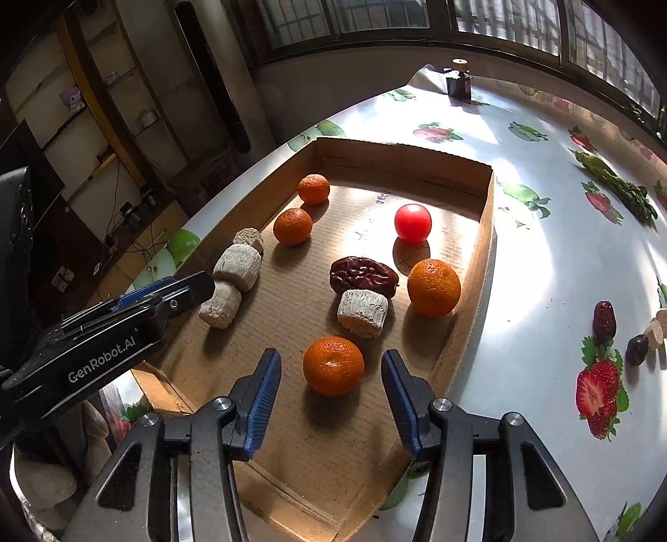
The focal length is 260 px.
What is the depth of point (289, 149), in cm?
29.4
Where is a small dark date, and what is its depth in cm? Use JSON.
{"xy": [353, 272], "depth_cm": 15.8}
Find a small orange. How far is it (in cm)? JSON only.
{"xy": [292, 226], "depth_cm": 20.2}
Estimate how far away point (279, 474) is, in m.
0.122
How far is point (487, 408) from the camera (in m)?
0.119
